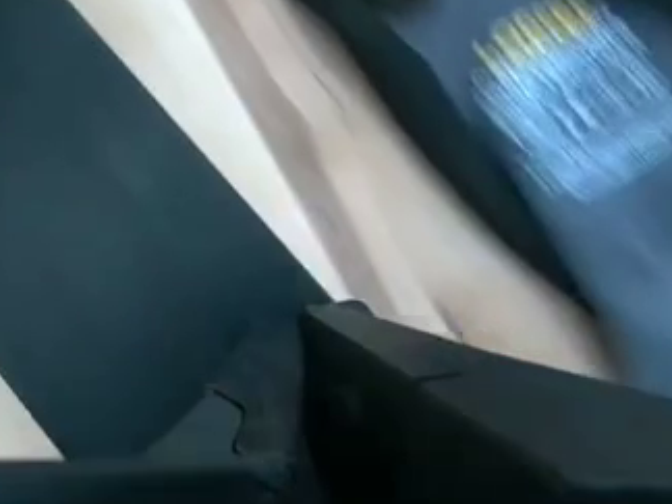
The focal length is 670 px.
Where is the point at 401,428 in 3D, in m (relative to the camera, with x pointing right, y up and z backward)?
(0.006, -0.017, -0.068)

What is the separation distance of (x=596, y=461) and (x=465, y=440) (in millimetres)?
11

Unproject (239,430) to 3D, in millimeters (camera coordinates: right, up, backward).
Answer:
(-9, -17, -65)

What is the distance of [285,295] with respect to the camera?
12.3 centimetres

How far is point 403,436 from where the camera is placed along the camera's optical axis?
0.223ft

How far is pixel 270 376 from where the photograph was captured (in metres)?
0.08

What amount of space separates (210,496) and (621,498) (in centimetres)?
2.2

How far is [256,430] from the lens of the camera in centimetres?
6.6

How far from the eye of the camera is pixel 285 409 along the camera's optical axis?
72 millimetres

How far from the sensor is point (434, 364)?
7.3 cm

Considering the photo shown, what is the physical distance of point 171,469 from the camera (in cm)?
3.6

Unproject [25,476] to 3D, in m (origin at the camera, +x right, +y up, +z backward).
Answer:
(-0.016, -0.012, -0.034)

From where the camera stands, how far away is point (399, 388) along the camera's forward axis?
69mm

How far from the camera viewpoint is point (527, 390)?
63 mm
